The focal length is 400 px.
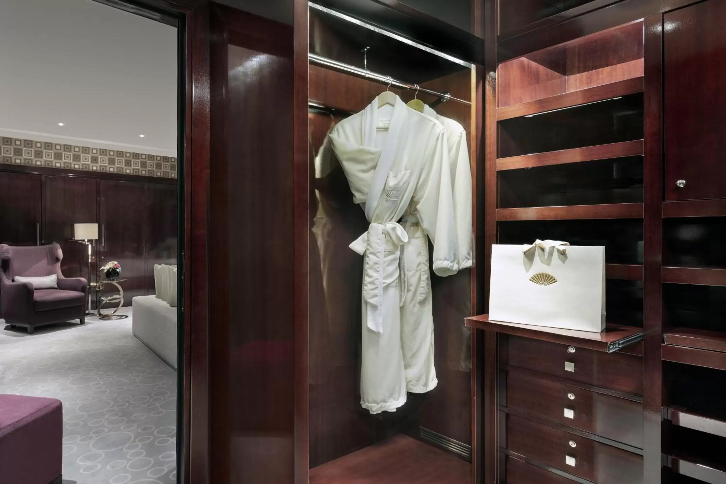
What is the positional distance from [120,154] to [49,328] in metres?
2.73

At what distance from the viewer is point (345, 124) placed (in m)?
1.82

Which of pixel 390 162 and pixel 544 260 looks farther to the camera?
pixel 390 162

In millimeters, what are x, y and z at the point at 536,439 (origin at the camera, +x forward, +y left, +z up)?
(1651, -723, -822)

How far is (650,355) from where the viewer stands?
136 centimetres

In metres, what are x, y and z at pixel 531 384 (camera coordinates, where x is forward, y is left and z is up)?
(1.68, -0.72, -0.60)

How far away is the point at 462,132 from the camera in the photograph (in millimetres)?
1893

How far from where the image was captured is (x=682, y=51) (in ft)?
4.28

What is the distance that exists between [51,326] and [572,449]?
11.6ft

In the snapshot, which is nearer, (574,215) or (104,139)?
(574,215)

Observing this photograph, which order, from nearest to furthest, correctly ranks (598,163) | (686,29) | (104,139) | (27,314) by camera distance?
1. (686,29)
2. (598,163)
3. (27,314)
4. (104,139)

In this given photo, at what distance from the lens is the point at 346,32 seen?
184cm

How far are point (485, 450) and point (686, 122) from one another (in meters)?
1.54

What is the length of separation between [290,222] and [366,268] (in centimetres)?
47

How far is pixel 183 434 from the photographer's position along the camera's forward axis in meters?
1.33

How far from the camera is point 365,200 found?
1.78 meters

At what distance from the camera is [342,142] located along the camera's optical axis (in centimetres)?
176

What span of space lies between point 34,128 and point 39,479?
3.82m

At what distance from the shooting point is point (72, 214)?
3727 mm

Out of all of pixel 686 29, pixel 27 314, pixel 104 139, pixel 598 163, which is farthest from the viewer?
pixel 104 139

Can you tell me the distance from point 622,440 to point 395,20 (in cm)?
177

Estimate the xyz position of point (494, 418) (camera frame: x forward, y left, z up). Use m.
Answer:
(1.79, -0.59, -0.80)
